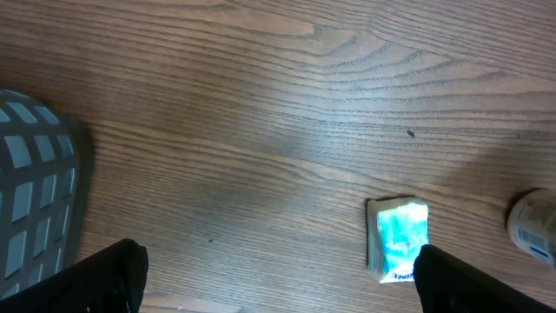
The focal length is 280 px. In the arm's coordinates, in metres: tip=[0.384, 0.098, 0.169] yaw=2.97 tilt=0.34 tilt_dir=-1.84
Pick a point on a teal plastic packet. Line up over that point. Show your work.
Teal plastic packet: pixel (396, 216)
Where the gripper would land: (271, 170)
Gap right in the image ≈ 0.110 m
Gap up in the image ≈ -0.036 m
Image right, in the arm's axes = (cos(yaw), sin(yaw)) = (cos(2.97), sin(2.97)) = (-0.985, 0.171)
Image up, in the arm's axes = (-sin(yaw), cos(yaw)) = (-0.171, -0.985)
Move = gap right × image right + gap up × image up = 0.110 × (-0.985, 0.171) + (-0.036) × (-0.171, -0.985) = (-0.102, 0.054) m
New position = tip + move = (0.384, 0.098) + (-0.102, 0.054) = (0.282, 0.152) m
Length of the move = √((-0.102)² + 0.054²) = 0.115 m
Lined up before moving (within 0.02 m)? 0.115 ≥ 0.02, so no
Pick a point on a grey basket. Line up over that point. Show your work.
Grey basket: pixel (41, 157)
Where the gripper would land: (271, 170)
Gap right in the image ≈ -0.148 m
Gap up in the image ≈ 0.022 m
Image right, in the arm's axes = (cos(yaw), sin(yaw)) = (cos(2.97), sin(2.97)) = (-0.985, 0.171)
Image up, in the arm's axes = (-sin(yaw), cos(yaw)) = (-0.171, -0.985)
Move = gap right × image right + gap up × image up = -0.148 × (-0.985, 0.171) + 0.022 × (-0.171, -0.985) = (0.142, -0.047) m
New position = tip + move = (0.384, 0.098) + (0.142, -0.047) = (0.526, 0.051) m
Length of the move = √(0.142² + (-0.047)²) = 0.150 m
Lined up before moving (within 0.02 m)? 0.150 ≥ 0.02, so no
